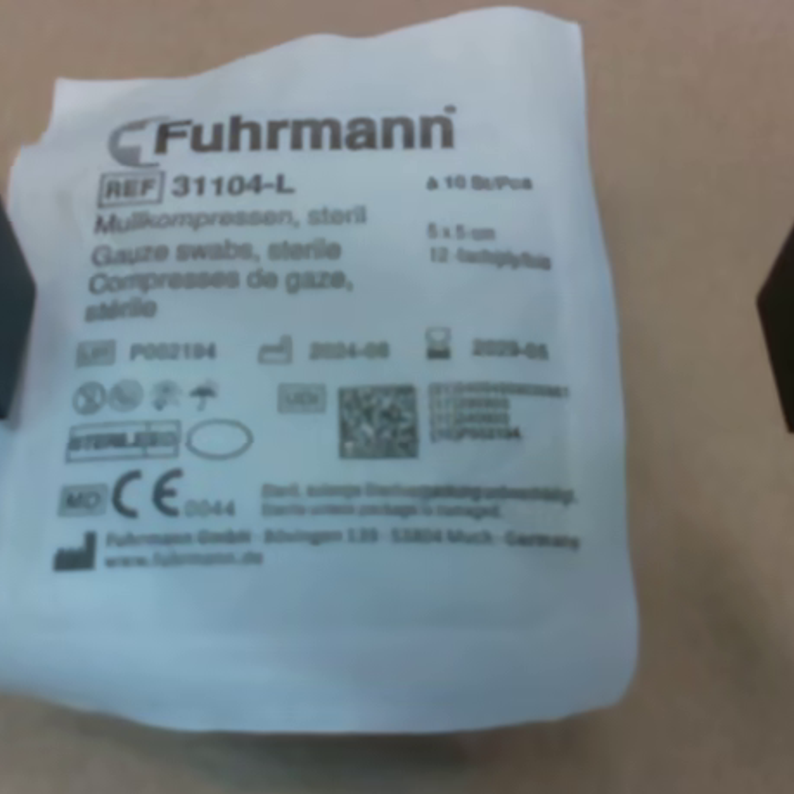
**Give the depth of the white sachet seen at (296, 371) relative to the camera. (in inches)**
That's 4.6 inches.

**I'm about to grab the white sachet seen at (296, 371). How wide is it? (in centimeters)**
Approximately 6.8 centimeters.

